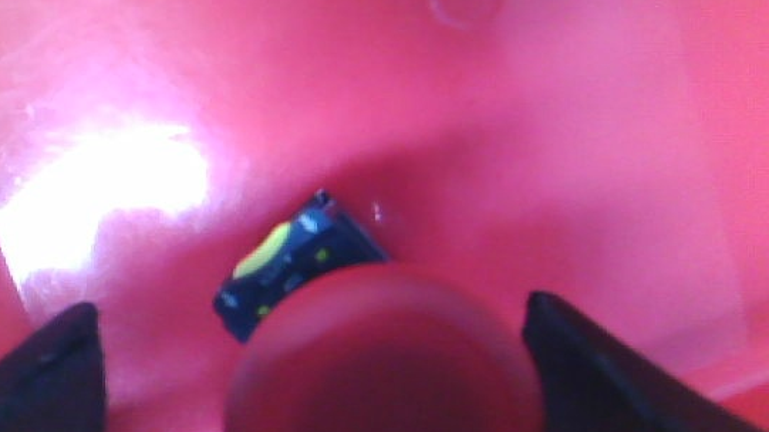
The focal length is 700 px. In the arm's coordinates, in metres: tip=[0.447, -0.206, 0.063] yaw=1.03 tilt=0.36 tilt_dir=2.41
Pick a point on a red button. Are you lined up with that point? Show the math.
Red button: at (377, 398)
Spot straight below the gripper: (327, 353)
Gap right in the image ≈ 0.003 m
Gap up in the image ≈ 0.005 m, after correcting for the viewing angle (in raw pixels, the point is below the landing spot)
Image right, in the arm's axes = (cos(yaw), sin(yaw)) = (cos(1.03), sin(1.03)) = (0.515, 0.857)
Image up, in the arm's axes = (-sin(yaw), cos(yaw)) = (-0.857, 0.515)
Move = gap right * image right + gap up * image up = 0.003 * (0.515, 0.857) + 0.005 * (-0.857, 0.515) = (-0.003, 0.005) m
Target = tip + move = (0.447, -0.206) + (-0.003, 0.005) = (0.444, -0.201) m
Length of the move = sqrt((-0.003)^2 + 0.005^2) = 0.006 m
Lined up (within 0.02 m)? 0.006 < 0.02, so yes
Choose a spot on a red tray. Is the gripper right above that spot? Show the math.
Red tray: at (286, 22)
Spot straight below the gripper: (327, 353)
Gap right in the image ≈ -0.004 m
Gap up in the image ≈ 0.064 m
Image right, in the arm's axes = (cos(yaw), sin(yaw)) = (cos(1.03), sin(1.03)) = (0.515, 0.857)
Image up, in the arm's axes = (-sin(yaw), cos(yaw)) = (-0.857, 0.515)
Move = gap right * image right + gap up * image up = -0.004 * (0.515, 0.857) + 0.064 * (-0.857, 0.515) = (-0.057, 0.030) m
Target = tip + move = (0.447, -0.206) + (-0.057, 0.030) = (0.390, -0.176) m
Length of the move = sqrt((-0.057)^2 + 0.030^2) = 0.064 m
Lined up (within 0.02 m)? 0.064 >= 0.02, so no
